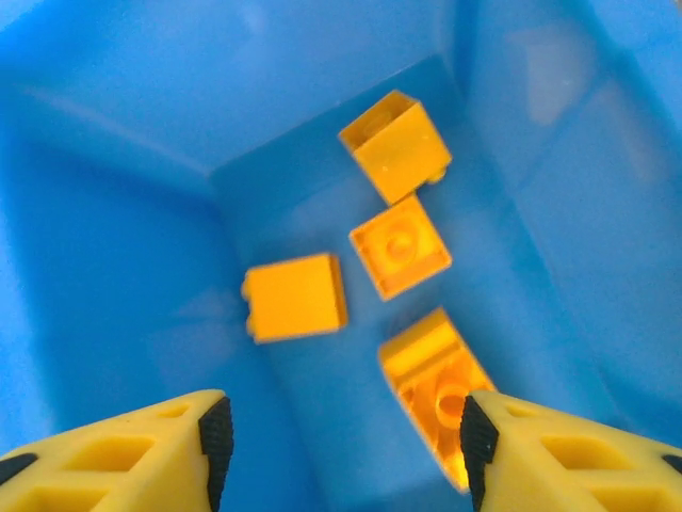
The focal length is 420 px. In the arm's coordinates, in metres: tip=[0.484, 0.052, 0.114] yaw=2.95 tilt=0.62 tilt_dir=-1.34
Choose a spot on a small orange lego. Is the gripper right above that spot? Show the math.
Small orange lego: at (394, 141)
Going straight down, the gripper lands at: (398, 362)
Error right in the picture ≈ 0.001 m
Error up in the picture ≈ 0.086 m
Picture right, in the arm's axes = (cos(yaw), sin(yaw)) = (cos(2.95), sin(2.95)) = (-0.982, 0.190)
Picture up, in the arm's axes = (-sin(yaw), cos(yaw)) = (-0.190, -0.982)
Move = error right * picture right + error up * picture up = 0.001 * (-0.982, 0.190) + 0.086 * (-0.190, -0.982) = (-0.017, -0.084) m
New position = tip + move = (0.484, 0.052) + (-0.017, -0.084) = (0.467, -0.032) m
Distance to move = sqrt((-0.017)^2 + (-0.084)^2) = 0.086 m
Lined up (within 0.02 m)? 0.086 >= 0.02, so no
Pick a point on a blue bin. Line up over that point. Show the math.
Blue bin: at (174, 159)
Going straight down, the gripper lands at: (398, 362)
Error right in the picture ≈ -0.098 m
Error up in the picture ≈ 0.087 m
Picture right, in the arm's axes = (cos(yaw), sin(yaw)) = (cos(2.95), sin(2.95)) = (-0.982, 0.190)
Picture up, in the arm's axes = (-sin(yaw), cos(yaw)) = (-0.190, -0.982)
Move = error right * picture right + error up * picture up = -0.098 * (-0.982, 0.190) + 0.087 * (-0.190, -0.982) = (0.080, -0.104) m
New position = tip + move = (0.484, 0.052) + (0.080, -0.104) = (0.564, -0.052) m
Distance to move = sqrt(0.080^2 + (-0.104)^2) = 0.131 m
Lined up before moving (within 0.02 m)? 0.131 >= 0.02, so no
